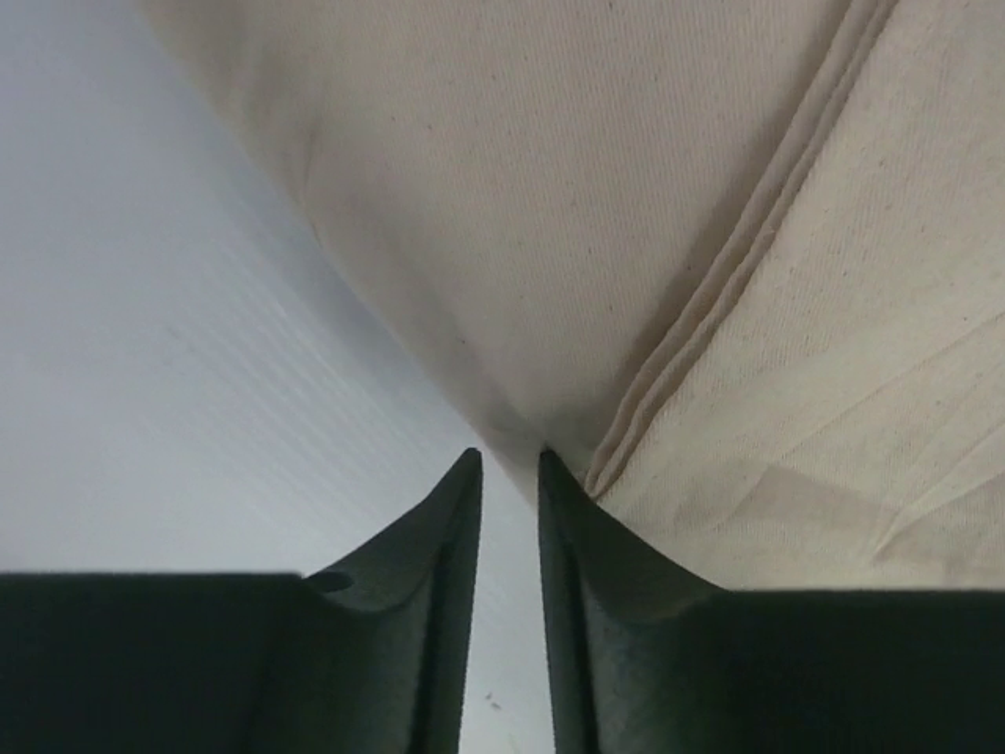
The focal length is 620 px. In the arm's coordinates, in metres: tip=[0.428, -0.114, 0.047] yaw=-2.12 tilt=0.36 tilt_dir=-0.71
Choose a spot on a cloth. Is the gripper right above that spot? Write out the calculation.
Cloth: pixel (685, 242)
Spot straight below the gripper: (505, 427)
Offset right in the image ≈ 0.040 m
Offset up in the image ≈ 0.052 m
Image right, in the arm's axes = (cos(yaw), sin(yaw)) = (cos(-2.12), sin(-2.12)) = (-0.522, -0.853)
Image up, in the arm's axes = (-sin(yaw), cos(yaw)) = (0.853, -0.522)
Move = offset right × image right + offset up × image up = 0.040 × (-0.522, -0.853) + 0.052 × (0.853, -0.522) = (0.023, -0.061) m
Target = tip + move = (0.428, -0.114) + (0.023, -0.061) = (0.451, -0.175) m
Distance to move = √(0.023² + (-0.061)²) = 0.065 m
Lined up (within 0.02 m)? 0.065 ≥ 0.02, so no
